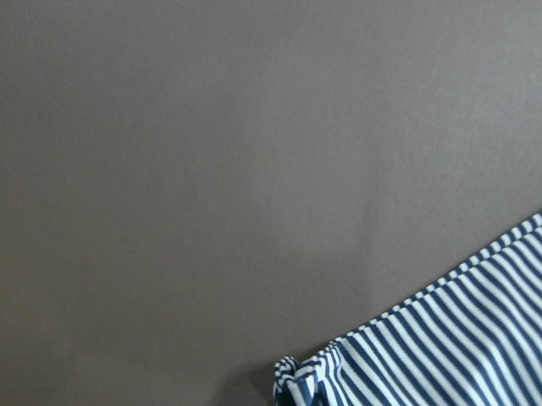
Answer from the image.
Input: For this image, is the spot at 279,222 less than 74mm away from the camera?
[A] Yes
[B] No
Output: B
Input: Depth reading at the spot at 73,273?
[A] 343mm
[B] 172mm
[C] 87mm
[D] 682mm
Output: B
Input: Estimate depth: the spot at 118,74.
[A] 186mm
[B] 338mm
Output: A
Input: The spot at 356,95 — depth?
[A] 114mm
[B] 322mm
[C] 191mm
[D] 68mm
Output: C
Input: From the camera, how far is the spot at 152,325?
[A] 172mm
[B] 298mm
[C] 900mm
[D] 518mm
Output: A
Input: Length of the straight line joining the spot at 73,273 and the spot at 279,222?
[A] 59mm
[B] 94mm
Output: B
